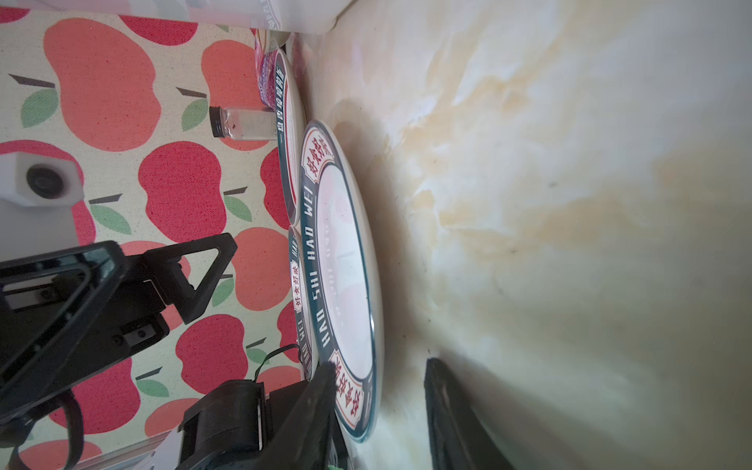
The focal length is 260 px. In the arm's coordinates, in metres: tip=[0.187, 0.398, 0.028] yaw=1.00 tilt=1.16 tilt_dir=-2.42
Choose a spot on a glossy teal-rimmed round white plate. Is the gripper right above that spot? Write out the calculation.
Glossy teal-rimmed round white plate: pixel (345, 260)
Spot straight below the gripper: (427, 361)
Gap right in the image: about -0.091 m
Gap up in the image: about 0.012 m
Image right, in the arm's axes = (cos(yaw), sin(yaw)) = (cos(1.00), sin(1.00)) = (0.540, 0.841)
Image up, in the arm's axes = (-sin(yaw), cos(yaw)) = (-0.841, 0.540)
Move = gap right * image right + gap up * image up = -0.091 * (0.540, 0.841) + 0.012 * (-0.841, 0.540) = (-0.059, -0.070) m
Goal = tip + move = (0.187, 0.398) + (-0.059, -0.070) = (0.128, 0.328) m
Distance to move = sqrt((-0.059)^2 + (-0.070)^2) = 0.092 m
Lined up (within 0.02 m)? 0.092 >= 0.02, so no
